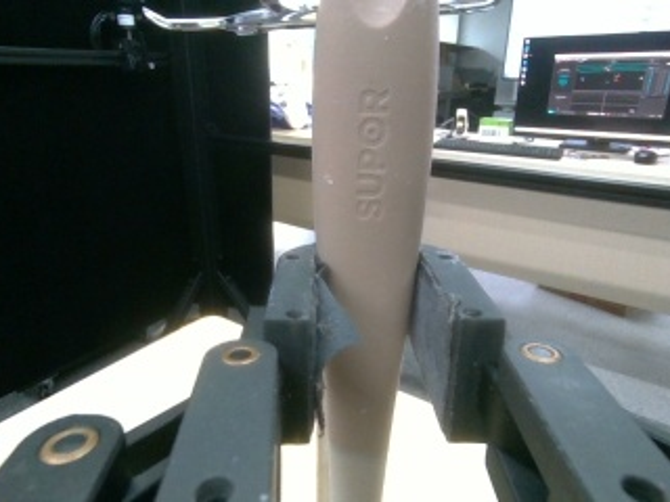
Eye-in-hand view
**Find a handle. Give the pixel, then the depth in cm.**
(373,210), 9 cm

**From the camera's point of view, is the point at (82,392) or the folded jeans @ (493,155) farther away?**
No folded jeans in view, so I can't say.

